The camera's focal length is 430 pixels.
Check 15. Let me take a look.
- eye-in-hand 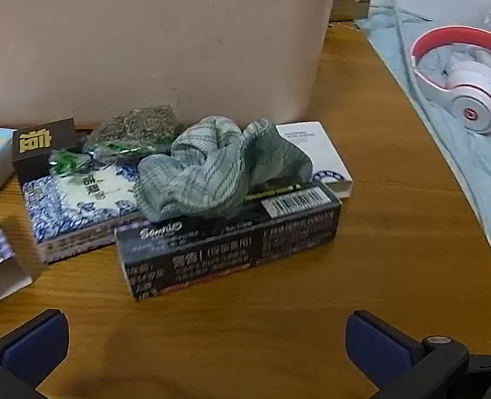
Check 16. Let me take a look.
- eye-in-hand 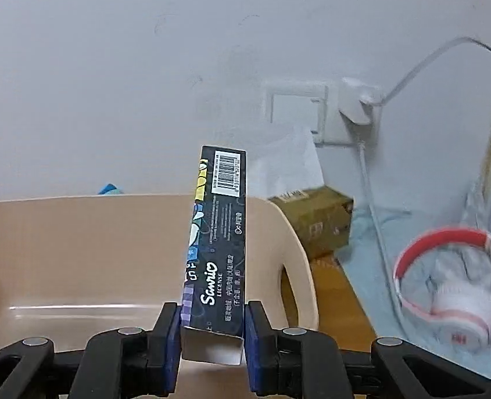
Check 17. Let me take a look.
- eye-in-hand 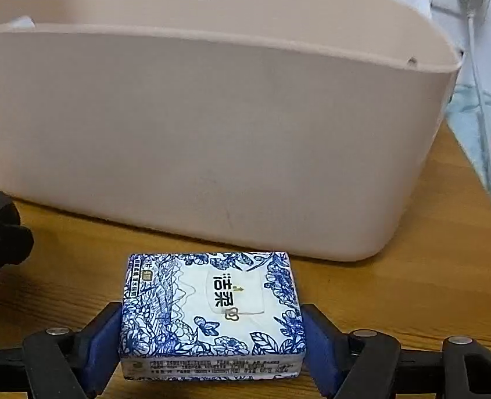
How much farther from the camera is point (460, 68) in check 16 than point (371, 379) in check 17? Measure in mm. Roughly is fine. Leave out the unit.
510
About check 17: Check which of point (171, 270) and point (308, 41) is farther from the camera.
point (308, 41)
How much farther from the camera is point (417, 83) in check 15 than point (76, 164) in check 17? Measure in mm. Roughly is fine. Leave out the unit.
294
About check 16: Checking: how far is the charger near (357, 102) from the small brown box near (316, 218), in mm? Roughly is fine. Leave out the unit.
176
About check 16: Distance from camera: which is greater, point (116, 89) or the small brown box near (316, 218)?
point (116, 89)
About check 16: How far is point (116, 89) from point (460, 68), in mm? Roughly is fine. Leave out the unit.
509
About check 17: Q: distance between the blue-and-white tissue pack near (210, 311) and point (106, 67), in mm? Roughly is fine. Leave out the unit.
100
